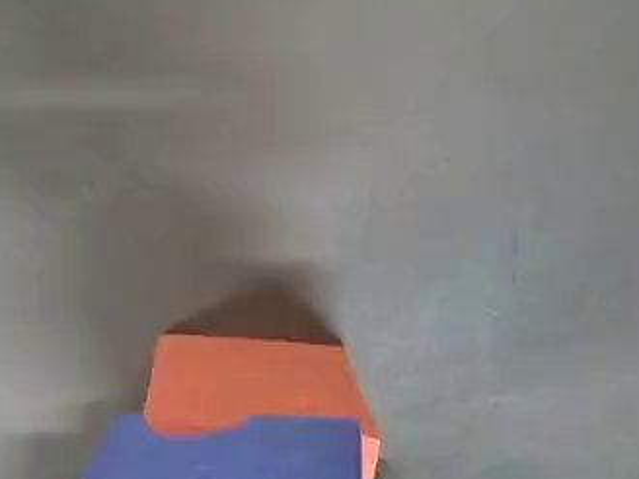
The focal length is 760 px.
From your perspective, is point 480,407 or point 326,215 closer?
point 326,215

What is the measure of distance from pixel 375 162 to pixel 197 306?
2.75 inches

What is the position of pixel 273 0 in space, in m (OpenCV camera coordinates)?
(-0.013, -0.066, 0.215)

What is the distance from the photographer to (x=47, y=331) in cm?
23.1

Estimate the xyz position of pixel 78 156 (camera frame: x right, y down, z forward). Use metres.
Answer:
(-0.071, -0.024, 0.219)

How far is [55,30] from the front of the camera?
0.690ft

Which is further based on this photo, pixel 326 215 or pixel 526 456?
pixel 526 456

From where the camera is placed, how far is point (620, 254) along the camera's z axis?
0.802 ft

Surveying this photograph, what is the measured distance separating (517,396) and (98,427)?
0.456 ft

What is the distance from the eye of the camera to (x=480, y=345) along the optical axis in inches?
9.72

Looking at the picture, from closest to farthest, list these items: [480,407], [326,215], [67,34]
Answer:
1. [67,34]
2. [326,215]
3. [480,407]

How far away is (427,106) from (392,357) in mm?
80

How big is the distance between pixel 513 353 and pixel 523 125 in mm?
73

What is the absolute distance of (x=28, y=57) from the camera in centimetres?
21.1

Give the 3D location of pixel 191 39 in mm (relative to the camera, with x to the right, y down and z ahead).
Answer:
(-36, -56, 215)

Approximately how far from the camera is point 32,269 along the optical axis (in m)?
0.225

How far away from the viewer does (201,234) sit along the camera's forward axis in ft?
0.749

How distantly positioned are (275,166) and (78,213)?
0.061m

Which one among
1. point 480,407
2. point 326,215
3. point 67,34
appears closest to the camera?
point 67,34

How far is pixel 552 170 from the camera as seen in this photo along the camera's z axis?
0.772ft

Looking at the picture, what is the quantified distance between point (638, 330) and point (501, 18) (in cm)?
11.0

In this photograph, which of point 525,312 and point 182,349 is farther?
point 525,312

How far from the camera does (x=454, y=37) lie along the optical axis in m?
0.223
